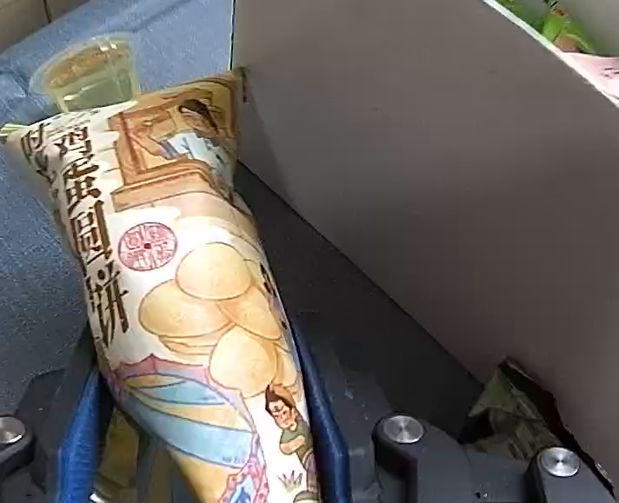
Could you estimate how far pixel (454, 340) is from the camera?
Pixel (454, 340) sits about 18 cm away.

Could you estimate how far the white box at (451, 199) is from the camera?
The white box at (451, 199) sits about 13 cm away.

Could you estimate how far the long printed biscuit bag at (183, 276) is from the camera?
The long printed biscuit bag at (183, 276) sits about 10 cm away.

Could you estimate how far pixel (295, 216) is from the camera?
Pixel (295, 216) sits about 20 cm away.

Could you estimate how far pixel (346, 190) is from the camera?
Pixel (346, 190) sits about 17 cm away.

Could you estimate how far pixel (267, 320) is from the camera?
Pixel (267, 320) sits about 10 cm away.

